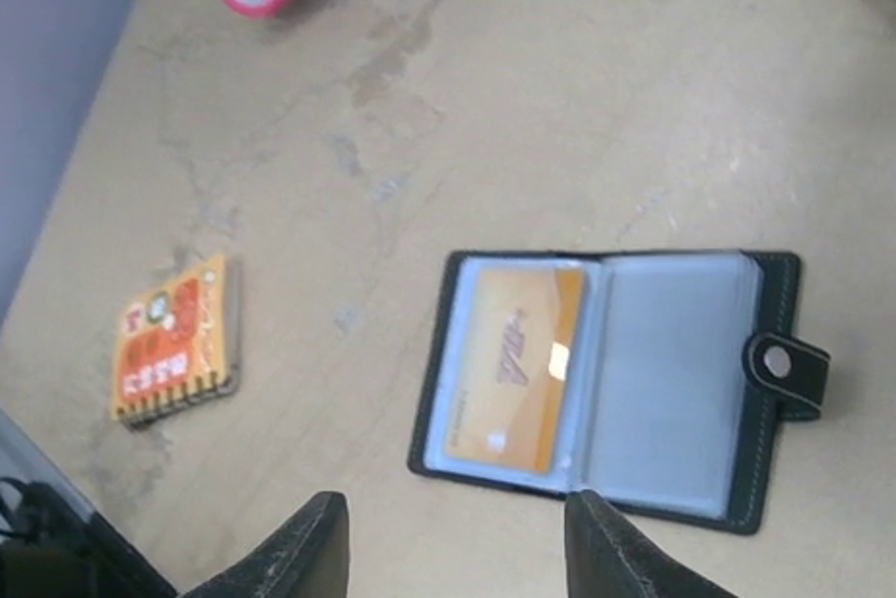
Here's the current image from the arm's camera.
Question: Give me the longest visible dimension of the orange-gold card at (524,305). I need it in metres. Digits only.
Answer: 0.084

Question: Tell me the distance from the camera to the orange-gold card at (524,305). I need it in metres. Digits only.
Answer: 0.359

Question: How far away from the viewer does the card holder at (633,364) sit, in metres? Digits only.
Answer: 0.327

Question: Measure the orange-gold card at (524,305) to the card holder at (633,364), straight line. I need it in metres. Digits only.
Answer: 0.058

